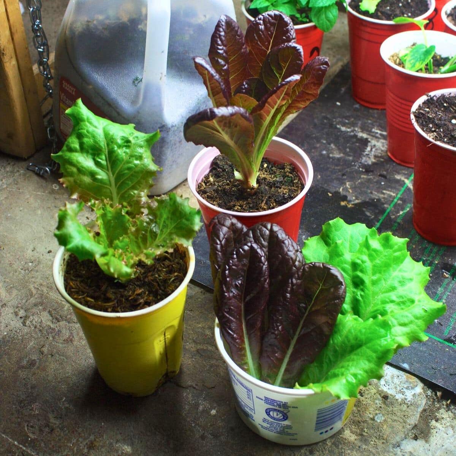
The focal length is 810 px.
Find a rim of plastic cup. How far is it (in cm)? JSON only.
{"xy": [116, 314], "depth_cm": 53.0}
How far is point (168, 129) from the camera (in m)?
0.74
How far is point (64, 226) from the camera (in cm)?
50.5
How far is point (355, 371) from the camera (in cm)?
50.8
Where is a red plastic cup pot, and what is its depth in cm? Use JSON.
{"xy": [272, 214], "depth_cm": 61.1}
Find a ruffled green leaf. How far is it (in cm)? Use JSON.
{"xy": [370, 301], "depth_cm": 55.8}
